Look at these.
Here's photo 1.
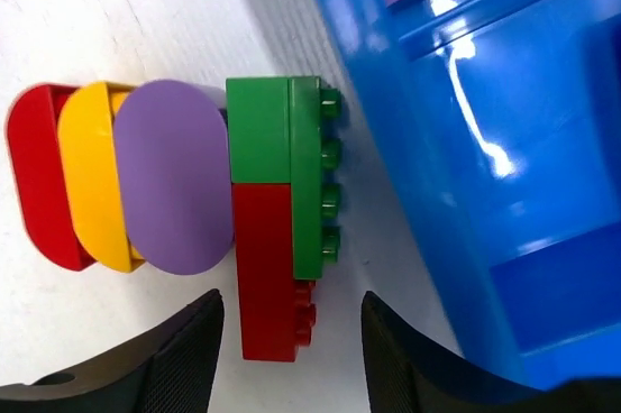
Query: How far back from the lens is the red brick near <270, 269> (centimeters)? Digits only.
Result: 15
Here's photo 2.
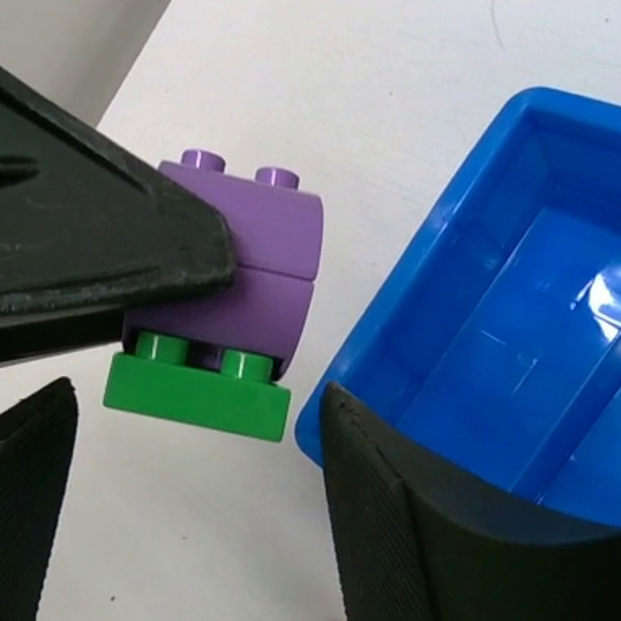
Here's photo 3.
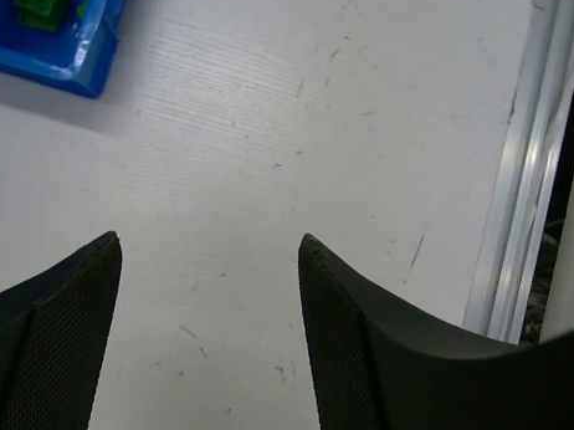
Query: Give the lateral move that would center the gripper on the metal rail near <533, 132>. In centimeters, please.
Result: 28 to the right
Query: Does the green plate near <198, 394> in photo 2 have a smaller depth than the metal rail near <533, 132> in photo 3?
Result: yes
